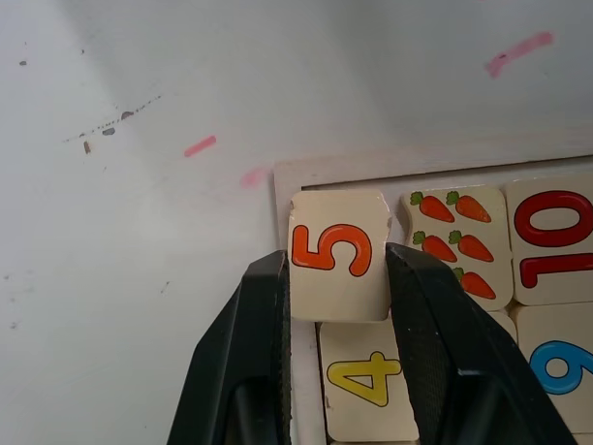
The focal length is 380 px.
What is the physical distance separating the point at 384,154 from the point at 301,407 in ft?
0.283

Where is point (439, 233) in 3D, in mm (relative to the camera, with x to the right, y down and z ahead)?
(42, 3, 112)

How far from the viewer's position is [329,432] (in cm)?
11.9

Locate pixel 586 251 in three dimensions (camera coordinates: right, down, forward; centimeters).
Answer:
(8.3, 0.8, 10.8)

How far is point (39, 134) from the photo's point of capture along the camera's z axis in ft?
0.454

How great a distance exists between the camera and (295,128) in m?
0.124

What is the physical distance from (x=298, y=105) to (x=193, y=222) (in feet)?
0.171

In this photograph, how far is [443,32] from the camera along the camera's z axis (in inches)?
4.63

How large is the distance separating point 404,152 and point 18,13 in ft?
0.477

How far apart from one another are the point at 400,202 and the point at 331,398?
0.064 metres

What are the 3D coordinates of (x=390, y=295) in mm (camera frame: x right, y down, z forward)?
(24, 19, 100)

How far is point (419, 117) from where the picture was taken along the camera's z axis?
0.394ft

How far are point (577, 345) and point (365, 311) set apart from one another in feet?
0.215

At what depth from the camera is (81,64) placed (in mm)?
135

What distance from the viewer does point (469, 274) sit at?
0.366ft

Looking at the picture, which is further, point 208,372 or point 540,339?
point 540,339

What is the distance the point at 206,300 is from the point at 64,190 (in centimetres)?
6.5

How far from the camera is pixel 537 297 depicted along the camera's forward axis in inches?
4.34

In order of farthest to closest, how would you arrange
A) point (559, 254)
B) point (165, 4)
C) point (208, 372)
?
point (165, 4)
point (559, 254)
point (208, 372)

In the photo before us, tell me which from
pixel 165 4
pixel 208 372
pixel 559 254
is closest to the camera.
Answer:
pixel 208 372

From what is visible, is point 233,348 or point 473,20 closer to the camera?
point 233,348

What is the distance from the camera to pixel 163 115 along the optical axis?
131 millimetres
